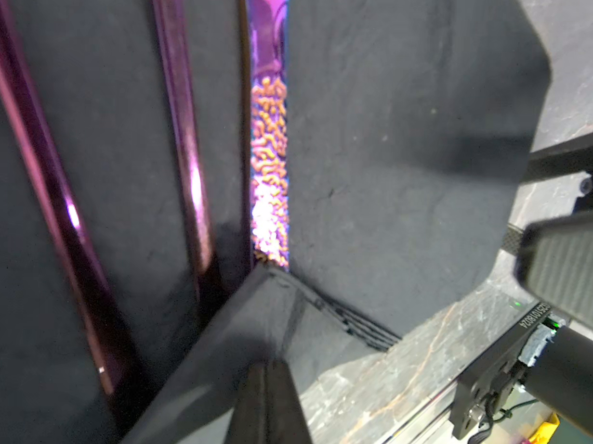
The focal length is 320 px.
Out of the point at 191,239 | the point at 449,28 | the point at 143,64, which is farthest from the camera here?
the point at 449,28

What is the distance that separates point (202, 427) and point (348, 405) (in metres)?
0.091

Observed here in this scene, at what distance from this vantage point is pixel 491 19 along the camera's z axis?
0.114 m

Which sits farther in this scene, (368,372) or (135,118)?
(368,372)

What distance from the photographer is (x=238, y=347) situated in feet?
0.289

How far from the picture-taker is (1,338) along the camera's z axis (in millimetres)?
59

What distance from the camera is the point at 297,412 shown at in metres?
0.077

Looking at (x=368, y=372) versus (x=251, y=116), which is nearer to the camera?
(x=251, y=116)

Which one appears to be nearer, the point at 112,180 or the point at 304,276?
the point at 112,180

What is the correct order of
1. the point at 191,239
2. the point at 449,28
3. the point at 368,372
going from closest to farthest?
the point at 191,239
the point at 449,28
the point at 368,372

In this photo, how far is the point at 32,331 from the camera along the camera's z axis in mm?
62

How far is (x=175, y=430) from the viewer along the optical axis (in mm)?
87

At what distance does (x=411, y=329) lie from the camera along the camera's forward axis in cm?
16.7

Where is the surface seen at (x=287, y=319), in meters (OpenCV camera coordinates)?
(-0.003, 0.026, 0.096)

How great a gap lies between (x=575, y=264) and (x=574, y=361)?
0.262 m

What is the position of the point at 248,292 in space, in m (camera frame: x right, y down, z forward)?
(-0.013, 0.017, 0.086)

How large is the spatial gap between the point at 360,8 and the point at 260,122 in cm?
3.4

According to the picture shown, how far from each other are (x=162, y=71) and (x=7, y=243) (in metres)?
0.041

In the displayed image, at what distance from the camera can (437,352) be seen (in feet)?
0.685

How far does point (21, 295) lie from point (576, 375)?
1.144 ft

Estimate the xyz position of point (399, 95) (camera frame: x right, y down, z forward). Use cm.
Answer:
(2.8, -3.3, 9.2)

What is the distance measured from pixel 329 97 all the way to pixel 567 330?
1.053ft

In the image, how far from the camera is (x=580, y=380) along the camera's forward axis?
27.3cm
